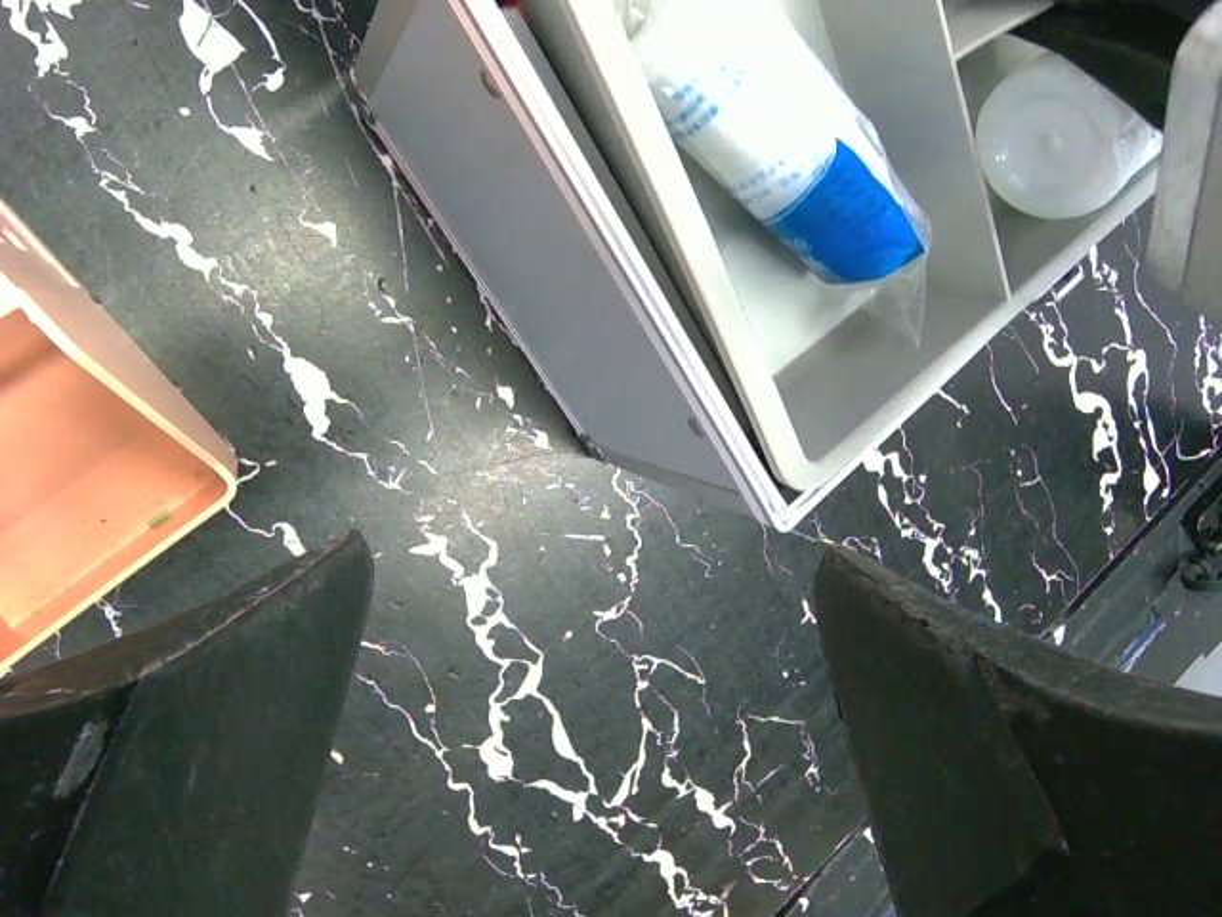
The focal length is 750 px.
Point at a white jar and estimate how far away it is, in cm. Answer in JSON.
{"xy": [1062, 144], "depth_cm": 21.2}
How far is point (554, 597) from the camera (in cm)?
30.3
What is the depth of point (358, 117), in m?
0.244
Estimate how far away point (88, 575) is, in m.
0.226
